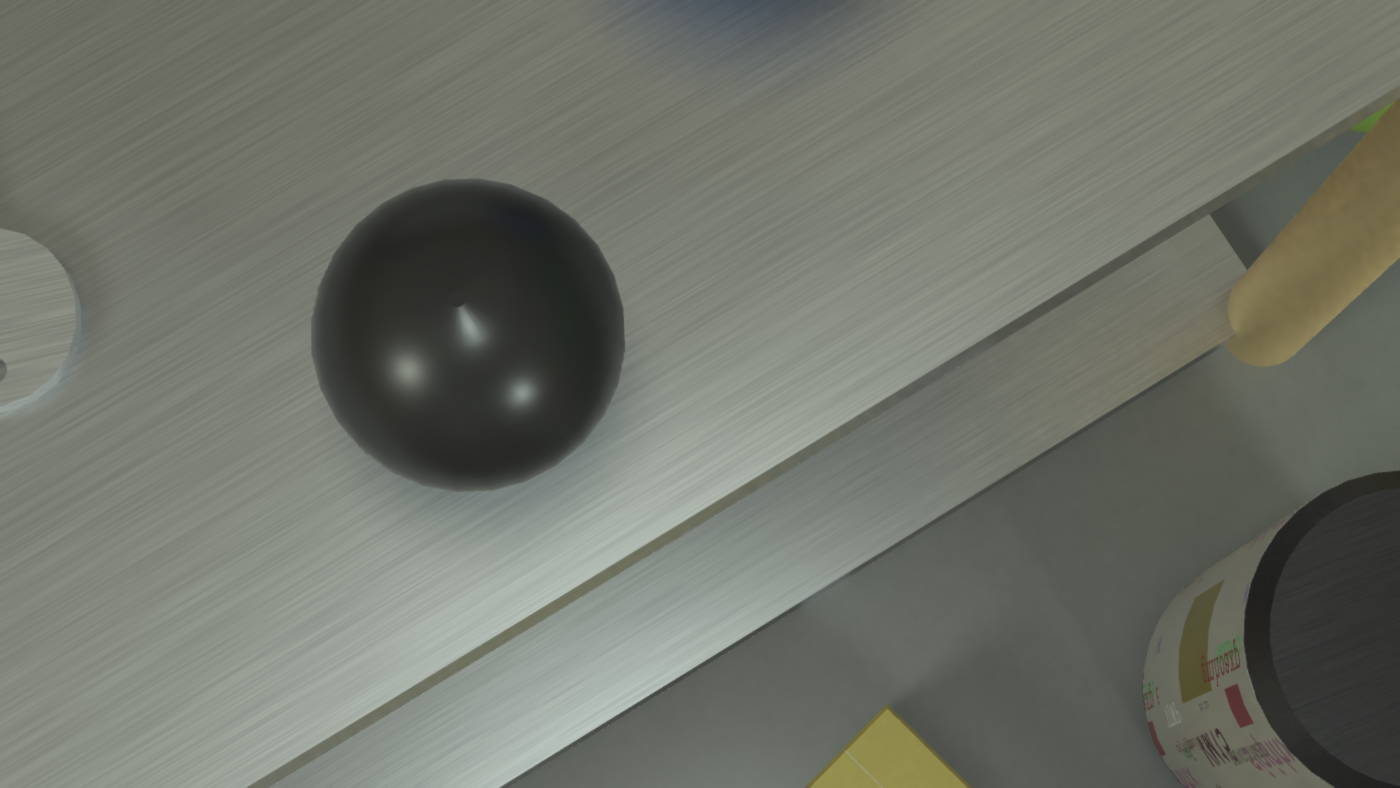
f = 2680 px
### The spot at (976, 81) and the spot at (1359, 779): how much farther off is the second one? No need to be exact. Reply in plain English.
From the camera, the spot at (1359, 779) is more distant than the spot at (976, 81) by 11 cm.

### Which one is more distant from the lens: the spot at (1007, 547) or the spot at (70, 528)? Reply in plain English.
Of the spot at (1007, 547) and the spot at (70, 528), the one with the larger depth is the spot at (1007, 547).

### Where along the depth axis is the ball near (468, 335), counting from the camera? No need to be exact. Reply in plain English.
The scene depth at the ball near (468, 335) is 35 cm.

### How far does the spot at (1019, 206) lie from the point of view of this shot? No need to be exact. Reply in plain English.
The camera sees the spot at (1019, 206) at a depth of 39 cm.

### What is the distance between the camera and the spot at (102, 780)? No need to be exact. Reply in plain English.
The depth of the spot at (102, 780) is 38 cm.

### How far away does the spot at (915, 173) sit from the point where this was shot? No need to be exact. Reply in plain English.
The spot at (915, 173) is at a depth of 39 cm.

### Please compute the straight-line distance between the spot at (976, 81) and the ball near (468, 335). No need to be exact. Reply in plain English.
Measured point to point, the spot at (976, 81) and the ball near (468, 335) are 10 cm apart.

